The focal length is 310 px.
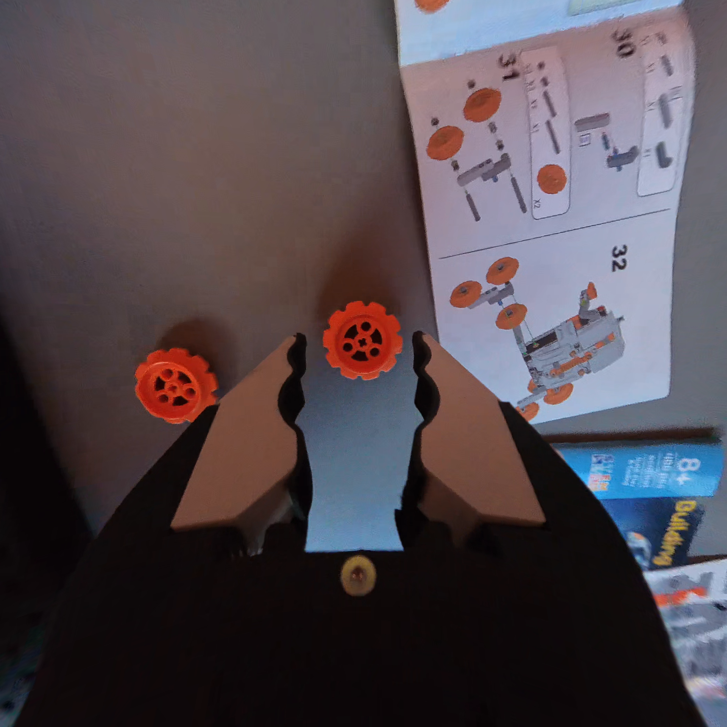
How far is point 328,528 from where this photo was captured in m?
0.190

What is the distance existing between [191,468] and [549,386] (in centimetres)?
17.6

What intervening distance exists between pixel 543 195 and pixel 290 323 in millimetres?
138

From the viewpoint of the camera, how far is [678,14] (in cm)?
13.2

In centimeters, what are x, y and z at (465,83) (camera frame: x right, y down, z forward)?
(4.5, -12.2, 13.3)

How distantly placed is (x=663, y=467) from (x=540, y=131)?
0.197m

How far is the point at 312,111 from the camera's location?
0.453 ft

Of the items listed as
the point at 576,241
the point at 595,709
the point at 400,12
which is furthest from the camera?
the point at 576,241

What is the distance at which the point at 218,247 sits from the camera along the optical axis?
15.0cm

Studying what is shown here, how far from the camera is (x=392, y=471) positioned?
182mm

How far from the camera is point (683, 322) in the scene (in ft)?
0.545

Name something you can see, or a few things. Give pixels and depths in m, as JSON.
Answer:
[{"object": "small orange toothed wheel", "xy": [361, 340], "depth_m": 0.156}, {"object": "open instruction booklet", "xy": [550, 236], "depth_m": 0.151}, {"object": "blue leaflet", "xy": [649, 472], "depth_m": 0.181}]

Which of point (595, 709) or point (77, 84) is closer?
point (595, 709)

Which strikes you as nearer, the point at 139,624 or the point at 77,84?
the point at 139,624

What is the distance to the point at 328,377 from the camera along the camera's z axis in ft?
0.548

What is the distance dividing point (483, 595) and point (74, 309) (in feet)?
0.674

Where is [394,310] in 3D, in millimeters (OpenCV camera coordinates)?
(16, -28, 160)

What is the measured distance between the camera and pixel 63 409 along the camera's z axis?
0.165m
